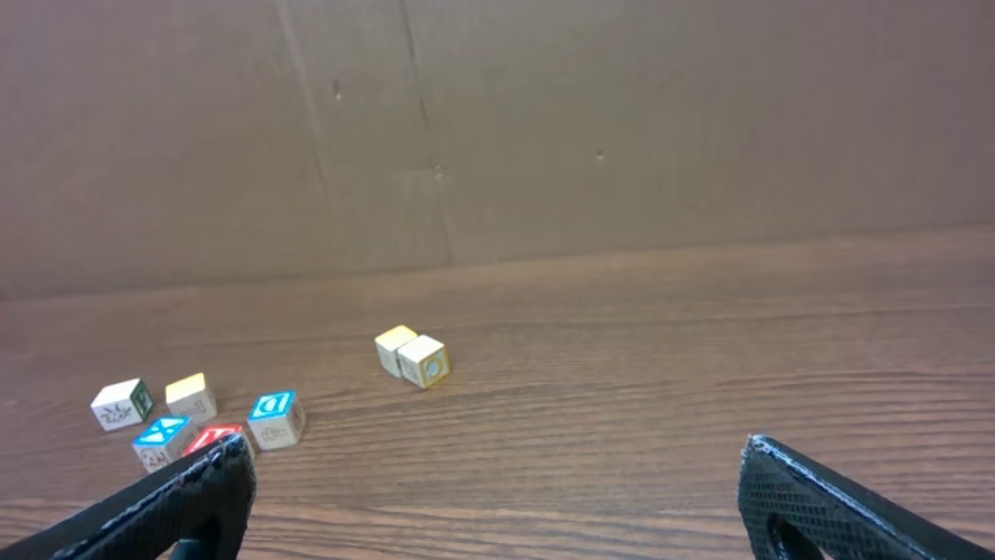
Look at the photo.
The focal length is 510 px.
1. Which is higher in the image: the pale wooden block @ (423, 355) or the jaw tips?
The pale wooden block @ (423, 355)
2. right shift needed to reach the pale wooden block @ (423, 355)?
No
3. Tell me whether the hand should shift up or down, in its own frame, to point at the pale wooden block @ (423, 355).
Down
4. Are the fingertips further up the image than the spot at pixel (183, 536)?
Yes
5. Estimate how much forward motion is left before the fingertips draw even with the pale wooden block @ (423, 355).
287 millimeters
